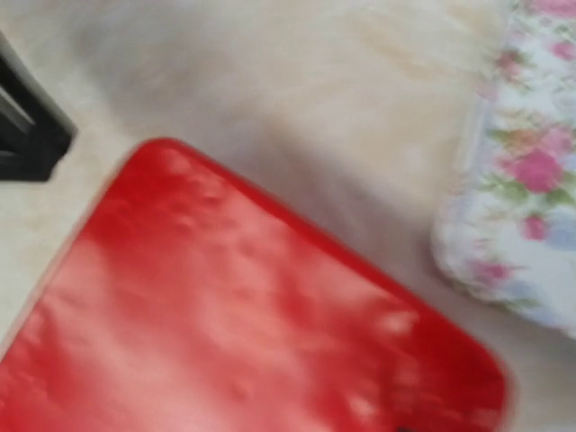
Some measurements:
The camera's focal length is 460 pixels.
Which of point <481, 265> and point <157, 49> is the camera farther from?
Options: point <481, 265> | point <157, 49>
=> point <157, 49>
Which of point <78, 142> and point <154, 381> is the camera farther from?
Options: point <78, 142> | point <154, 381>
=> point <78, 142>
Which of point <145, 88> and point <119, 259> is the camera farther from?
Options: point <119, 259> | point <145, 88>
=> point <145, 88>
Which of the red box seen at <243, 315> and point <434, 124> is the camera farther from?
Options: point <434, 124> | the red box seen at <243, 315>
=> point <434, 124>
